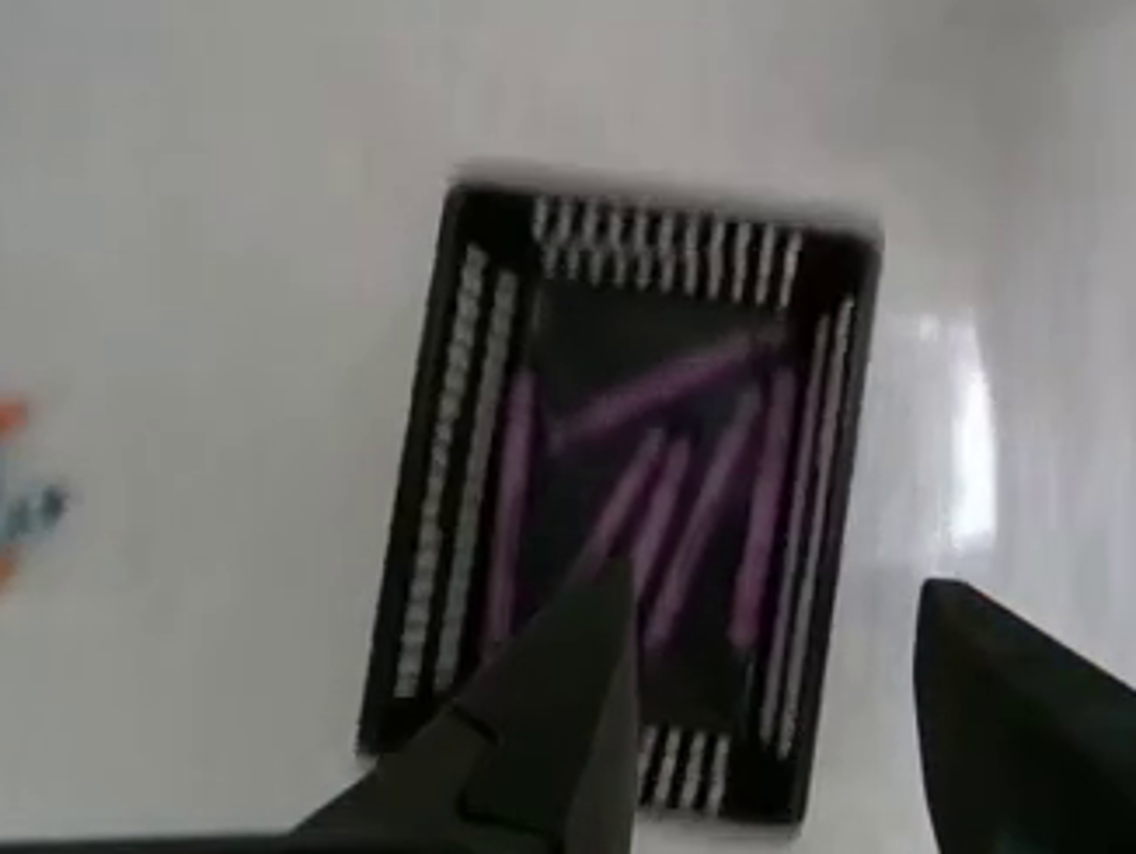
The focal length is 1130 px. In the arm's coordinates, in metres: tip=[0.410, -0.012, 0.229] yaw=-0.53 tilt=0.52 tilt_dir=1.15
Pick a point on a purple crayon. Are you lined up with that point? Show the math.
Purple crayon: at (750, 399)
Going straight down, the gripper lands at: (754, 614)
Error right in the picture ≈ 0.000 m
Error up in the picture ≈ 0.061 m
Picture right, in the arm's axes = (cos(yaw), sin(yaw)) = (cos(-0.53), sin(-0.53)) = (0.863, -0.506)
Picture up, in the arm's axes = (-sin(yaw), cos(yaw)) = (0.506, 0.863)
Move = error right × picture right + error up × picture up = 0.000 × (0.863, -0.506) + 0.061 × (0.506, 0.863) = (0.031, 0.053) m
New position = tip + move = (0.410, -0.012) + (0.031, 0.053) = (0.441, 0.041) m
Length of the move = √(0.031² + 0.053²) = 0.061 m
Lined up (within 0.02 m)? 0.061 ≥ 0.02, so no
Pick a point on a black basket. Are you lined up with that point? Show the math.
Black basket: at (597, 280)
Going straight down, the gripper lands at: (754, 614)
Error right in the picture ≈ -0.044 m
Error up in the picture ≈ 0.096 m
Picture right, in the arm's axes = (cos(yaw), sin(yaw)) = (cos(-0.53), sin(-0.53)) = (0.863, -0.506)
Picture up, in the arm's axes = (-sin(yaw), cos(yaw)) = (0.506, 0.863)
Move = error right × picture right + error up × picture up = -0.044 × (0.863, -0.506) + 0.096 × (0.506, 0.863) = (0.011, 0.105) m
New position = tip + move = (0.410, -0.012) + (0.011, 0.105) = (0.421, 0.093) m
Length of the move = √(0.011² + 0.105²) = 0.106 m
Lined up (within 0.02 m)? 0.106 ≥ 0.02, so no
